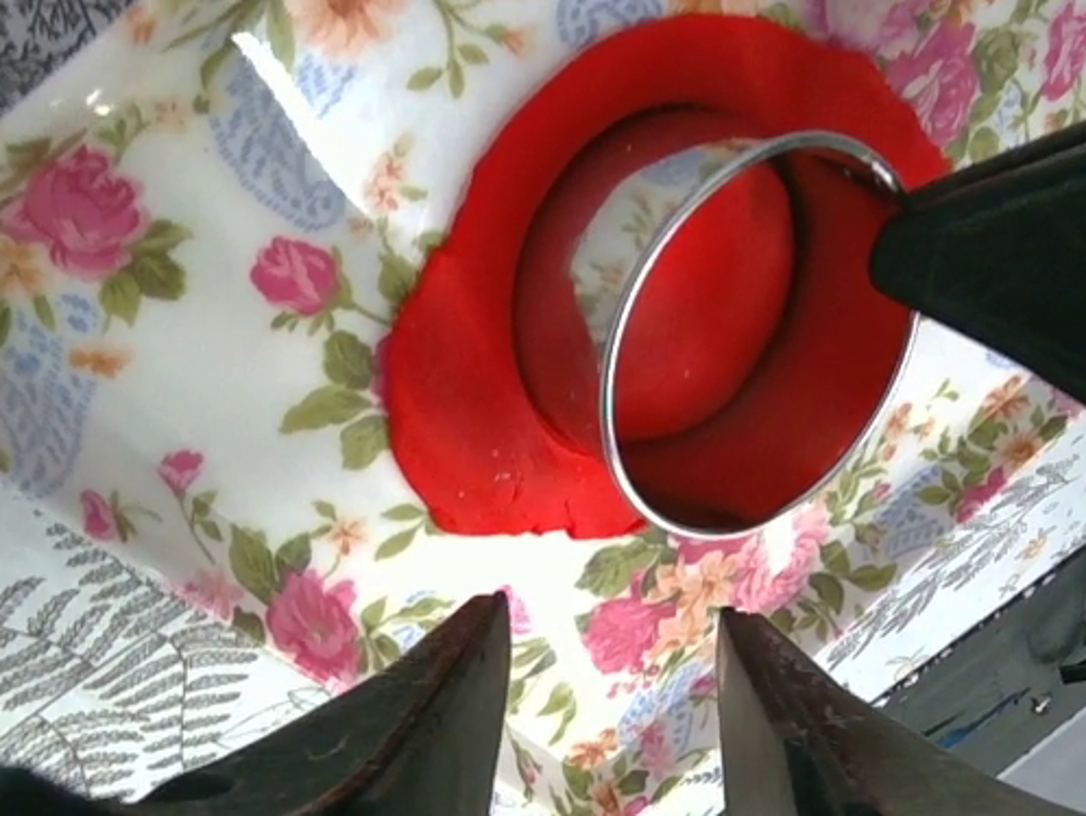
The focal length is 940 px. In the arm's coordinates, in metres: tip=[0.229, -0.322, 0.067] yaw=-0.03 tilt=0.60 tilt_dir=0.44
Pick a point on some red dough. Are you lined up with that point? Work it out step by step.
Red dough: pixel (500, 476)
Going straight down, the gripper lands at: (484, 482)
Offset right in the image ≈ 0.003 m
Offset up in the image ≈ 0.000 m
Image right, in the arm's axes = (cos(yaw), sin(yaw)) = (cos(-0.03), sin(-0.03)) = (1.000, -0.030)
Image up, in the arm's axes = (-sin(yaw), cos(yaw)) = (0.030, 1.000)
Move = offset right × image right + offset up × image up = 0.003 × (1.000, -0.030) + 0.000 × (0.030, 1.000) = (0.003, 0.000) m
Target = tip + move = (0.229, -0.322) + (0.003, 0.000) = (0.232, -0.322) m
Distance to move = √(0.003² + 0.000²) = 0.003 m
Lined up (within 0.02 m)? 0.003 < 0.02, so yes
